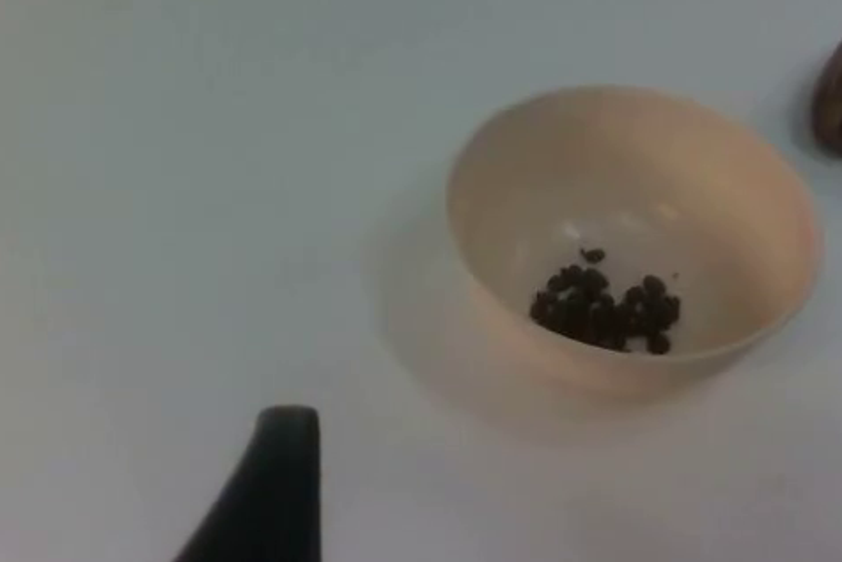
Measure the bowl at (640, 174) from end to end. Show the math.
Actual size ≈ 14.4 cm
Edges: (475, 293), (790, 168)
Apparent size = √((790 − 475)² + (293 − 168)²) = 339 px
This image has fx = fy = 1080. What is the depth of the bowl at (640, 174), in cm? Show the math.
Depth = focal length × actual size / apparent size = 1080 × 14.4 / 339 = 45.9 cm
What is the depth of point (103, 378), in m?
0.475
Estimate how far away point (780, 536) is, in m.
0.416
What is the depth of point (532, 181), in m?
0.502
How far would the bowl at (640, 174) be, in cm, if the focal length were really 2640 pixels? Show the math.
Depth = focal length × actual size / apparent size = 2640 × 14.4 / 339 = 112.1 cm
